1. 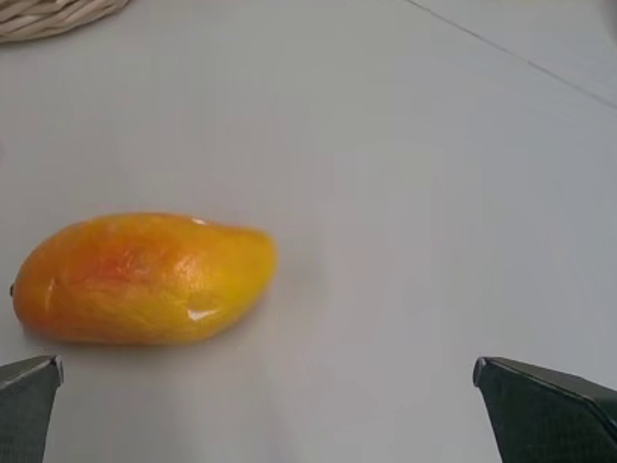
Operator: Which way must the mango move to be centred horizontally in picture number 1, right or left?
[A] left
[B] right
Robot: [B] right
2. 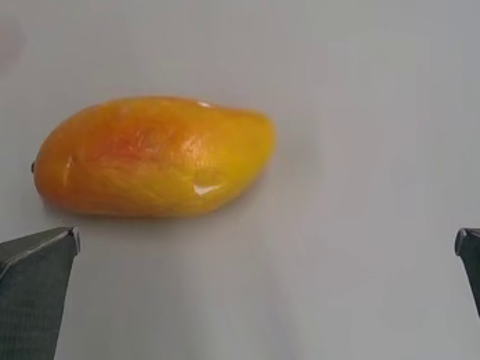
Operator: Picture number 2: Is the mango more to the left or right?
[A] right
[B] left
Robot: [B] left
